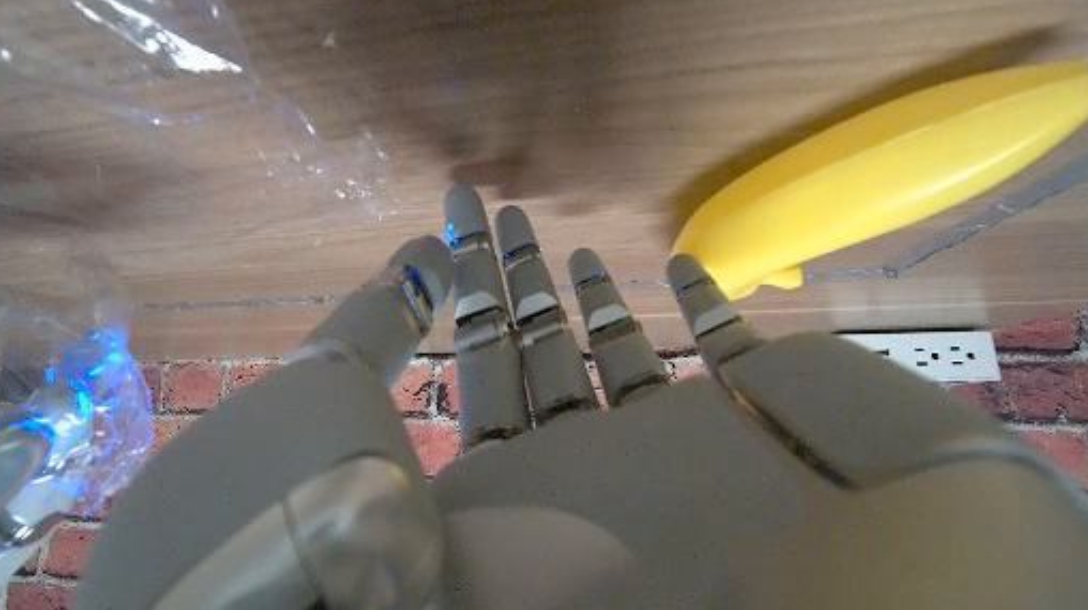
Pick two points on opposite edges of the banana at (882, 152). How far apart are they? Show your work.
Physical size ≈ 3.5 cm
Endpoints: (863, 115), (917, 222)
Size in pixels = √((917 − 863)² + (222 − 115)²) = 120 px
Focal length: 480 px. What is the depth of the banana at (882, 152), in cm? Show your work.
Distance = focal length × physical size ÷ size in pixels = 480 × 3.5 ÷ 120 = 14.0 cm
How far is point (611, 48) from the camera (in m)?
0.121
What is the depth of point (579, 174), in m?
0.181
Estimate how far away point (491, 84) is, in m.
0.133
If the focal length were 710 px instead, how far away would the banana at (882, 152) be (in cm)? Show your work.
Distance = focal length × physical size ÷ size in pixels = 710 × 3.5 ÷ 120 = 20.7 cm
